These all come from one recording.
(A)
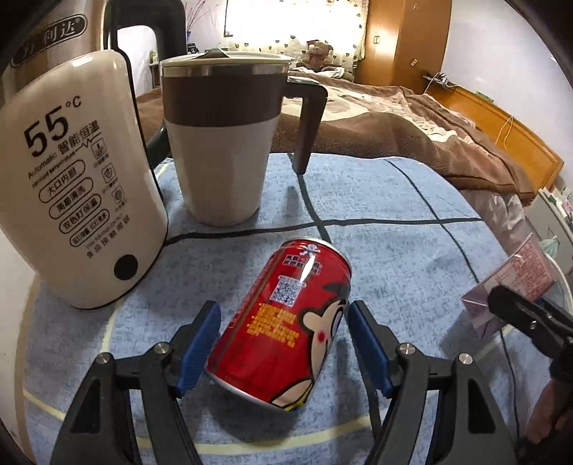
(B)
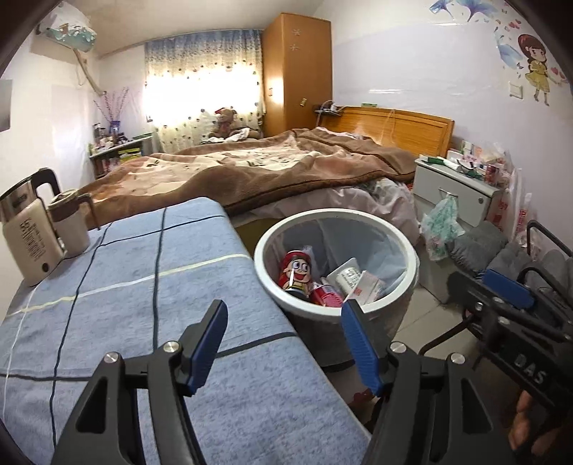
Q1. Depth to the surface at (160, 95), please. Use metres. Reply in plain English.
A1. The image puts the surface at (160, 95) at a depth of 1.889 m.

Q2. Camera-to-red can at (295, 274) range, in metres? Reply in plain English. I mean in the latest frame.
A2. In camera coordinates, the red can at (295, 274) has a depth of 0.338 m.

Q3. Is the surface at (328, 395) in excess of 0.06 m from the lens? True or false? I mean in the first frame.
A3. True

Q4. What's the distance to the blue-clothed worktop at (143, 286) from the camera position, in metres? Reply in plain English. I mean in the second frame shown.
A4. The estimated depth of the blue-clothed worktop at (143, 286) from the camera is 0.262 m.

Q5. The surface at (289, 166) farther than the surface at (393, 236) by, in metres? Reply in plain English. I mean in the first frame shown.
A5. The front-to-back separation from the surface at (393, 236) back to the surface at (289, 166) is 0.056 m.

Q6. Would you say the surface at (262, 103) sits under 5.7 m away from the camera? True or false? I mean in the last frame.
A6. True

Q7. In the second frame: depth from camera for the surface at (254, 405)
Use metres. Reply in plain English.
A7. The distance between the lens and the surface at (254, 405) is 0.146 m.

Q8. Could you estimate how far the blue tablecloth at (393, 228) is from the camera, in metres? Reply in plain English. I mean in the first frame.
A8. The camera's distance to the blue tablecloth at (393, 228) comes out to 0.192 m.

